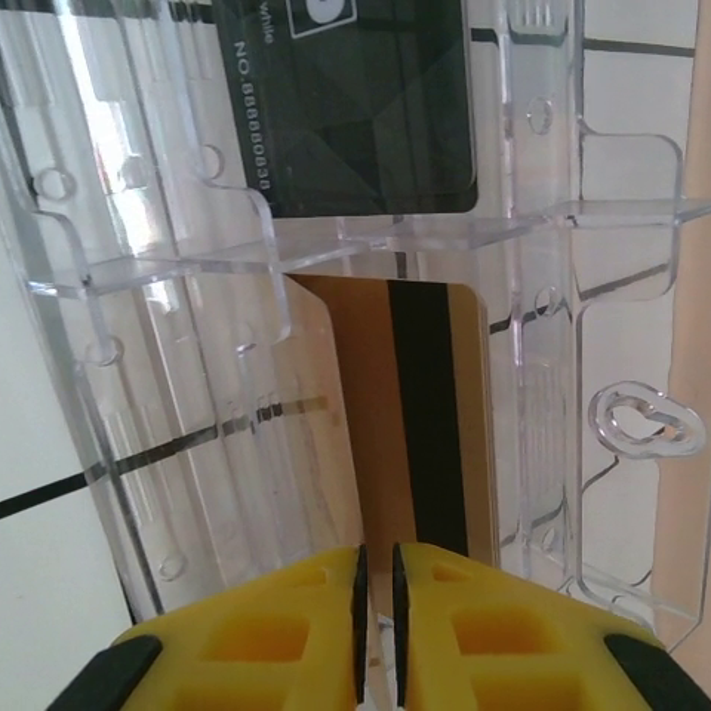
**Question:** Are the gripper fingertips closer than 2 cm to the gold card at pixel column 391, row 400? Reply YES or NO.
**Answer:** NO

